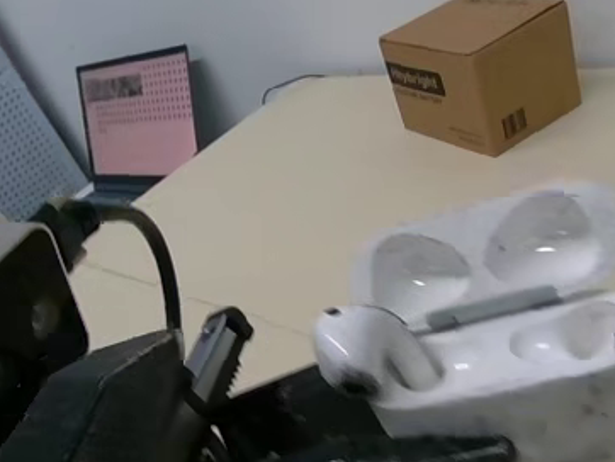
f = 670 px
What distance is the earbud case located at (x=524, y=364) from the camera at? The depth is 4.4 in.
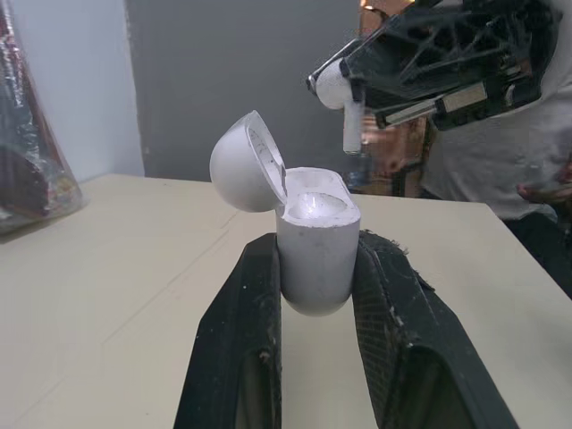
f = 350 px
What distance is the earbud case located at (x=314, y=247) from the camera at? The depth is 3.0 in.
